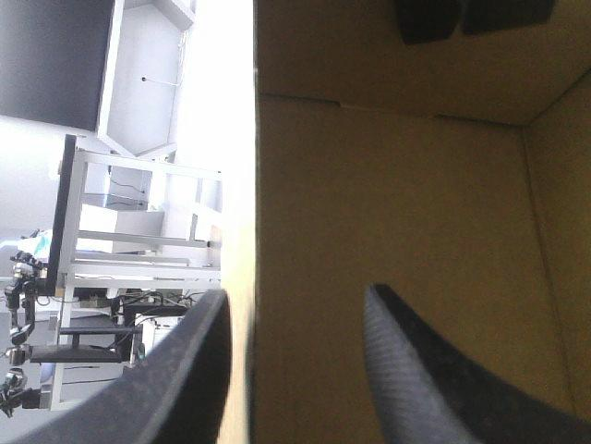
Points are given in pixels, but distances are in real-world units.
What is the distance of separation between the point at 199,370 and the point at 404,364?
38 mm

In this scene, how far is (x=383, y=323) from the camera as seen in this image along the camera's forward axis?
0.097m

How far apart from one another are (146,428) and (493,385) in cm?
5.2

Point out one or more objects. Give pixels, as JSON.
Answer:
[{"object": "wall", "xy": [242, 232]}]

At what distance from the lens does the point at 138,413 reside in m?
0.067

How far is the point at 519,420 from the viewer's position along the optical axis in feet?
0.203

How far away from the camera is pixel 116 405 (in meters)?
0.069

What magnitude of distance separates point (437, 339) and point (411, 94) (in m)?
0.148

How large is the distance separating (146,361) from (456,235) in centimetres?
16.9

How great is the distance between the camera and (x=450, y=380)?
2.91 inches

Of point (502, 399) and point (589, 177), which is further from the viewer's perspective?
point (589, 177)

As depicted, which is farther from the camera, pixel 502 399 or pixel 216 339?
pixel 216 339

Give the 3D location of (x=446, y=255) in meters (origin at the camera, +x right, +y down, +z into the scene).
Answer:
(0.071, 0.026, 0.211)

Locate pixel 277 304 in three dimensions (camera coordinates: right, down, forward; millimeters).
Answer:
(-6, 42, 182)

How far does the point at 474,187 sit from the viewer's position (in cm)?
22.6

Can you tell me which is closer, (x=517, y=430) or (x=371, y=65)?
(x=517, y=430)

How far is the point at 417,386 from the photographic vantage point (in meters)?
0.075

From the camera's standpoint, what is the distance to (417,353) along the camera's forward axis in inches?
3.25
